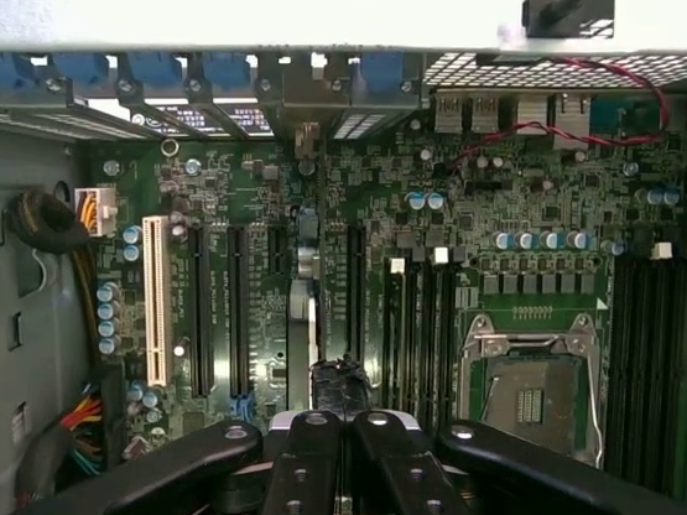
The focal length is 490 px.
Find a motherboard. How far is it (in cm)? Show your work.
Pixel: (459, 269)
Opposite edges: (100, 292), (617, 284)
Span in pixels = √((617 − 100)² + (292 − 284)²) = 517 px
Actual span ≈ 27.3 cm
Distance from the camera = focal length × actual span / span in pixels = 490 × 27.3 / 517 = 25.9 cm
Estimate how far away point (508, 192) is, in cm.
25.4
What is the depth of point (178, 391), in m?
0.259
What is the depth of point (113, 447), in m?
0.242
